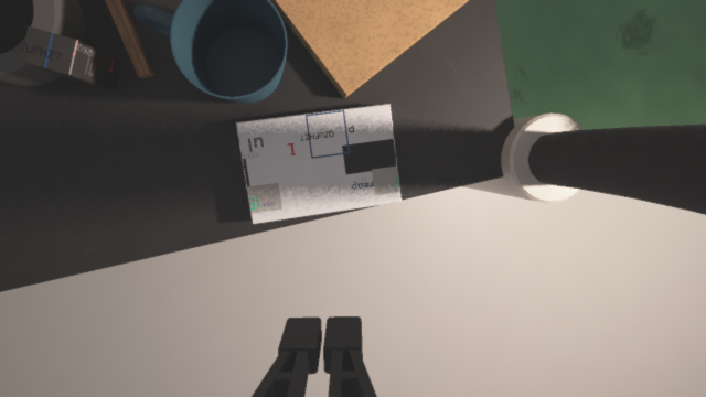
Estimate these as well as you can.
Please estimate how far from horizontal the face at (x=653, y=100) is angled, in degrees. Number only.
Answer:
90
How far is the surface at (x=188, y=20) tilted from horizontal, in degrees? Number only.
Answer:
86
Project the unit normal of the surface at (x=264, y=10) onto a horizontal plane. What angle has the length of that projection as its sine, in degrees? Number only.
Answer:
86
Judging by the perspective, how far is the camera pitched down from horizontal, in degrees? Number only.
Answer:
81
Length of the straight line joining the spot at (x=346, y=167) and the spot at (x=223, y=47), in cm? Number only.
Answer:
15.6
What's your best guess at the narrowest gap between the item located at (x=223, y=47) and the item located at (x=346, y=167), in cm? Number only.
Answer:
1.6
